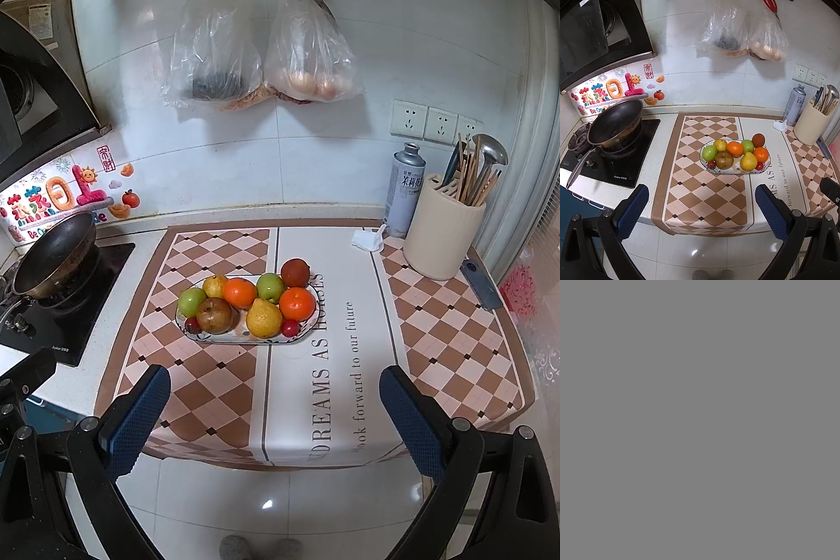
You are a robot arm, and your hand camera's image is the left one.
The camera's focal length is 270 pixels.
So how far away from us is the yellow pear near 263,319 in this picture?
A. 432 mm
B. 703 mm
A.
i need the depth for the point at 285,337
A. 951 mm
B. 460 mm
B.
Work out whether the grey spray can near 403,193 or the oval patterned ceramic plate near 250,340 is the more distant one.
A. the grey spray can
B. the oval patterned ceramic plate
A.
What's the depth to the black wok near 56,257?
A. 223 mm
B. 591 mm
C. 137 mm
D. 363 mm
B.
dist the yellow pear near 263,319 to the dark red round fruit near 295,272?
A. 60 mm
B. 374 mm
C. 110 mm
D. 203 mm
C.
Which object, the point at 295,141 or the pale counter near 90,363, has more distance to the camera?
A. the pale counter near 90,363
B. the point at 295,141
B.
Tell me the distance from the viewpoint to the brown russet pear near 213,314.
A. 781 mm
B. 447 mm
B.
